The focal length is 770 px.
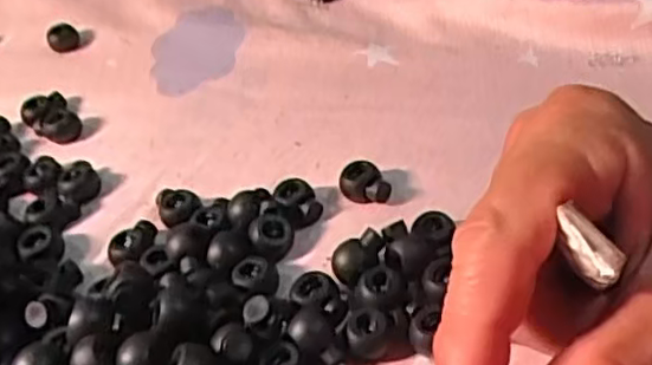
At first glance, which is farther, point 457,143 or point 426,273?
point 457,143

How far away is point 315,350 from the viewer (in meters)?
0.26

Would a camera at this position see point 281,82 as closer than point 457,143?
No

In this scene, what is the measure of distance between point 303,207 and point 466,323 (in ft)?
0.51

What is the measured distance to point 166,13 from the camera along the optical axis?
18.68 inches

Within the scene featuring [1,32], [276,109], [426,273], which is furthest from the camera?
[1,32]

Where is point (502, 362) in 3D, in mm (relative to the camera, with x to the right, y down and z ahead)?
(39, 40, 168)

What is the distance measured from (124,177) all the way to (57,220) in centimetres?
3.5

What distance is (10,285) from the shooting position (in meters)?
0.31

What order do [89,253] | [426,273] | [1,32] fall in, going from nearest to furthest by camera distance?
[426,273] → [89,253] → [1,32]

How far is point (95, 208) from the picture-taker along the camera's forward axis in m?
0.35

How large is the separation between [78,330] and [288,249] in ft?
0.26

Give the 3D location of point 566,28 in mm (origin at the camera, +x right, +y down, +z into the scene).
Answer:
(119, -76, 367)

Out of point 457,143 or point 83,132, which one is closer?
point 457,143

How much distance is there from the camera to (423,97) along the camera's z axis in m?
0.36

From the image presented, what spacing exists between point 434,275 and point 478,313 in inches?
4.30

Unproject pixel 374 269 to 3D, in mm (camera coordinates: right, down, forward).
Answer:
(18, 32, 283)

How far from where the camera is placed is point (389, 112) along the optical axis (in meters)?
0.36

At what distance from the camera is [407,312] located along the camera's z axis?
0.27m

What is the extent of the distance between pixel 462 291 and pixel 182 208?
18.3 cm

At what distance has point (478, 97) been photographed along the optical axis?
0.36 m

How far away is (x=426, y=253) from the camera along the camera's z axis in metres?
0.28

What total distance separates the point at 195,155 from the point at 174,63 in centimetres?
8.5
